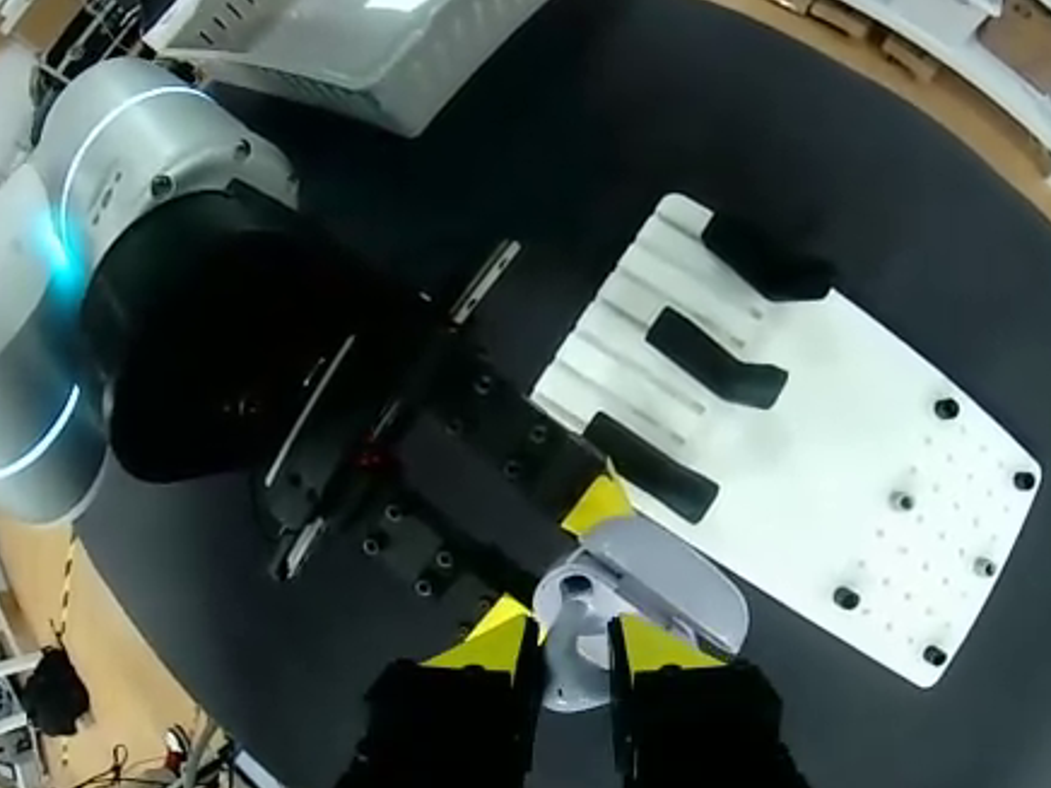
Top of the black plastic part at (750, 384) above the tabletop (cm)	4.4
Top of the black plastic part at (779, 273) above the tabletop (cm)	4.3
